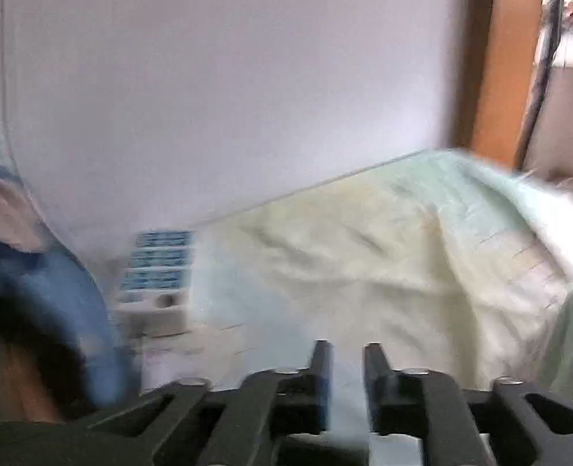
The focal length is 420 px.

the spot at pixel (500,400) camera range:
74 millimetres
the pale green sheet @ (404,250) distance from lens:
567 millimetres
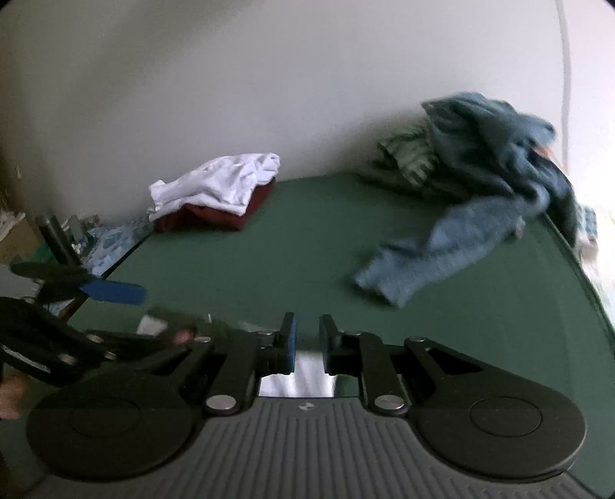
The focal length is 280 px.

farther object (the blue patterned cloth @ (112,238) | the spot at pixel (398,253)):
The blue patterned cloth @ (112,238)
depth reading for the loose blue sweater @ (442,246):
288 millimetres
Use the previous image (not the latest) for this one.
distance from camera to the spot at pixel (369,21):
645 millimetres
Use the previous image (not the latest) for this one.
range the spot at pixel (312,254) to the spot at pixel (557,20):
953 millimetres
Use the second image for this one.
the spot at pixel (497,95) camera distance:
411 millimetres
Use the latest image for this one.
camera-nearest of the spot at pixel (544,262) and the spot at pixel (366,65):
The spot at pixel (544,262)
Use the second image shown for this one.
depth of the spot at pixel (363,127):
545 millimetres
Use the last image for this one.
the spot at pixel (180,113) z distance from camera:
624 millimetres
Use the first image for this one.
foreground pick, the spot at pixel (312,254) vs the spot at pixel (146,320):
The spot at pixel (146,320)
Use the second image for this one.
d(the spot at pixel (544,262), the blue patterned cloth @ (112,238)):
979 millimetres
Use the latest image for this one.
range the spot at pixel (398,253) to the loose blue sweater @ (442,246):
51 millimetres
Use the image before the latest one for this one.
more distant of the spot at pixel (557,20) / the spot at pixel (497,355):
The spot at pixel (557,20)
